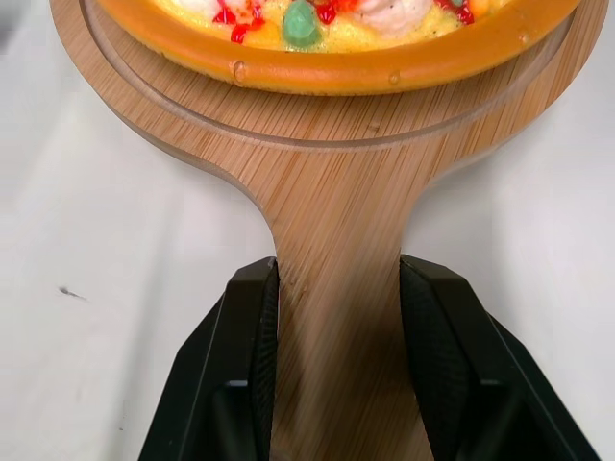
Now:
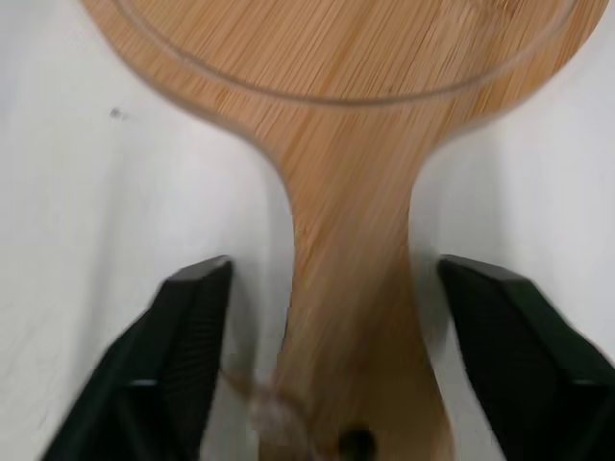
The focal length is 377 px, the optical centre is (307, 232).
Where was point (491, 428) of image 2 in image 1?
on the gripper
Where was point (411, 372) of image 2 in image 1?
moved
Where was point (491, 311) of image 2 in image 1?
on the gripper
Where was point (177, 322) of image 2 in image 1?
on the gripper
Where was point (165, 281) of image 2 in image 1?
on the gripper
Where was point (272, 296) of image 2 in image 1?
out of view
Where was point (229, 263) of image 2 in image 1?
on the gripper
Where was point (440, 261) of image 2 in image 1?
on the gripper
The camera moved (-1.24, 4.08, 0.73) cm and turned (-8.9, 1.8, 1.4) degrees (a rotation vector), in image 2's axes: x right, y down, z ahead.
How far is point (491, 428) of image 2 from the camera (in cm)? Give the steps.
Match in image 1: it moves with the camera, so can't triangulate
Estimated depth: about 7.6 cm
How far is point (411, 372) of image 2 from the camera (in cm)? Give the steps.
Match in image 1: it moved, so can't triangulate
Estimated depth: about 9.1 cm
